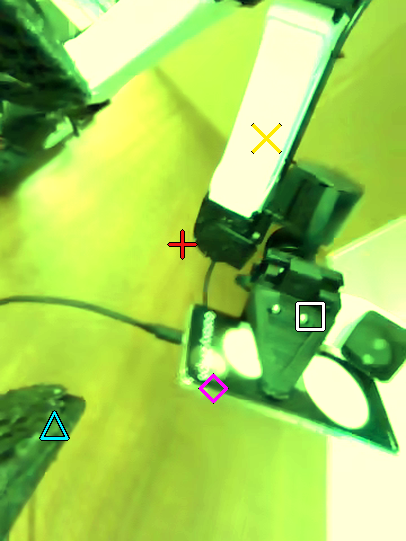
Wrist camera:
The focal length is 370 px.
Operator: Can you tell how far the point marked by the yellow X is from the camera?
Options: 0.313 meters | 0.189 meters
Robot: 0.313 meters
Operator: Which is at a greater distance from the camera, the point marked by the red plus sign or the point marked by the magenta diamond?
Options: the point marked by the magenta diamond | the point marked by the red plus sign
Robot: the point marked by the red plus sign
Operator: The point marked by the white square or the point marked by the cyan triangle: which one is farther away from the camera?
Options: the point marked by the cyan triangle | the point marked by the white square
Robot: the point marked by the white square
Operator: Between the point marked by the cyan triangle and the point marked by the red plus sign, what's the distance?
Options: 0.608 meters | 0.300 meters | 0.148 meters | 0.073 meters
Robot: 0.608 meters
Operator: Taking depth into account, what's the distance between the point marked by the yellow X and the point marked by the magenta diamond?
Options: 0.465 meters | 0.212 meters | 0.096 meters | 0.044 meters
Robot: 0.212 meters
